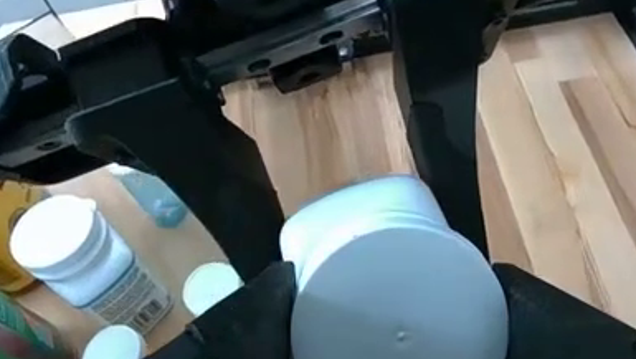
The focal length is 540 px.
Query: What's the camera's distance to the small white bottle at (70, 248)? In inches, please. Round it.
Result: The camera is 9 in from the small white bottle at (70, 248).
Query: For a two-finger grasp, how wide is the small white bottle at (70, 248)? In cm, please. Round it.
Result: 4 cm or so.
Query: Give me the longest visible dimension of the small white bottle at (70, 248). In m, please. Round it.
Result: Looks like 0.09 m.
